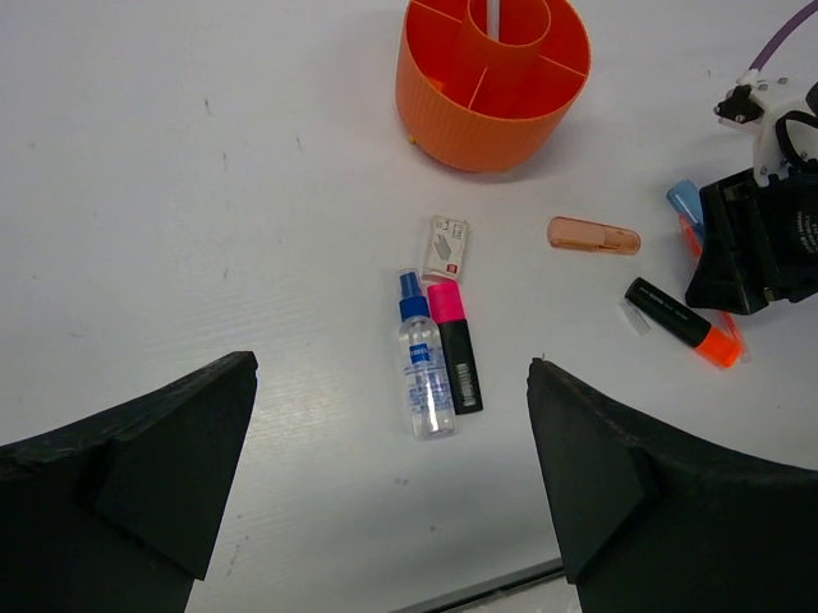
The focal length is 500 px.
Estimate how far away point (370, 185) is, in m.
0.434
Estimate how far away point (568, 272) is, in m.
0.438
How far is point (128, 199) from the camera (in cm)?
40.2
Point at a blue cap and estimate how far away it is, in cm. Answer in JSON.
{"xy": [413, 300], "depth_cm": 38.9}
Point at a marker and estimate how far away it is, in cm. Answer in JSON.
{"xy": [692, 328], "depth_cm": 42.3}
